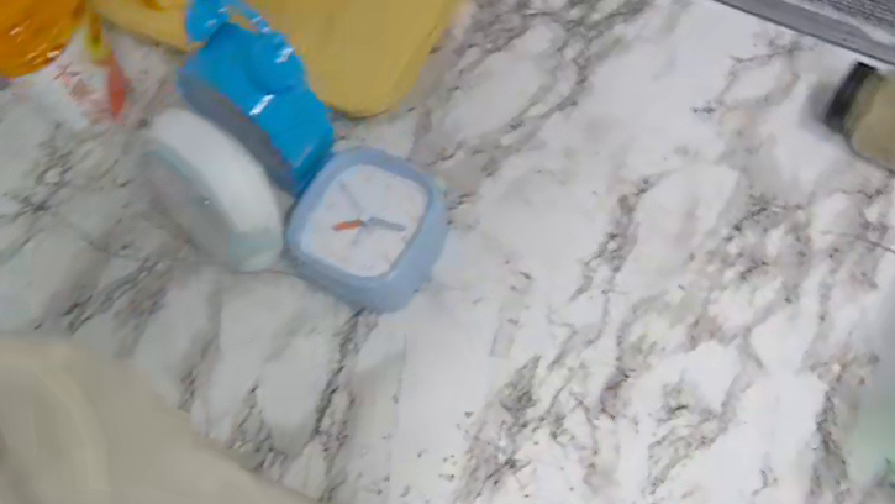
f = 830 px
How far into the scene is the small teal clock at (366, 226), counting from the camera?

That's 20.8 inches.

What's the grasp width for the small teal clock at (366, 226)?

roughly 3.7 inches

